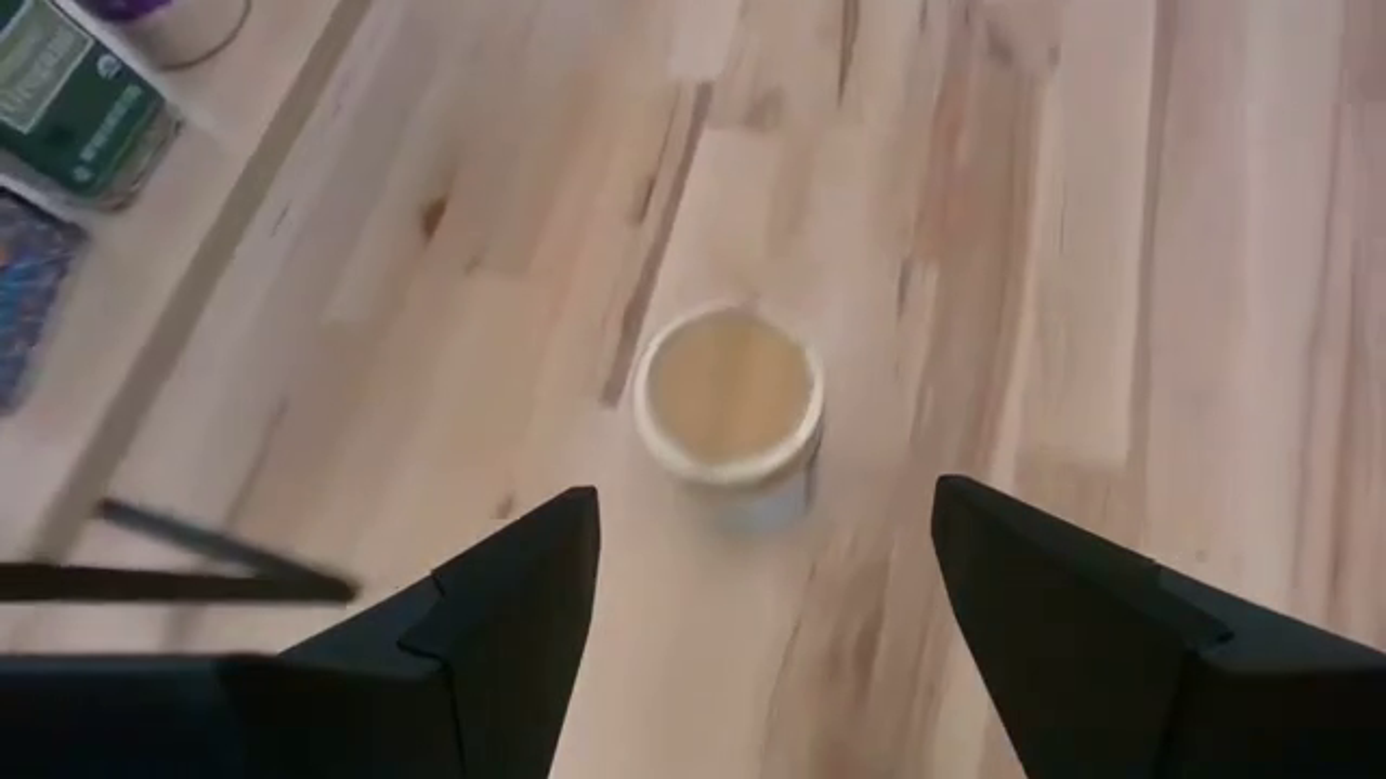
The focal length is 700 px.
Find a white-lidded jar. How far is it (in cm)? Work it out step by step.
Pixel: (728, 375)
Edges: (633, 402), (822, 428)
Apparent span = √((822 - 633)² + (428 - 402)²) = 191 px
Real span ≈ 5.7 cm
Depth = focal length · real span / apparent span = 700 · 5.7 / 191 = 20.9 cm
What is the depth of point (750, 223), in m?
0.359
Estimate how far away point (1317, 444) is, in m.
0.287
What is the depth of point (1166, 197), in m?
0.332
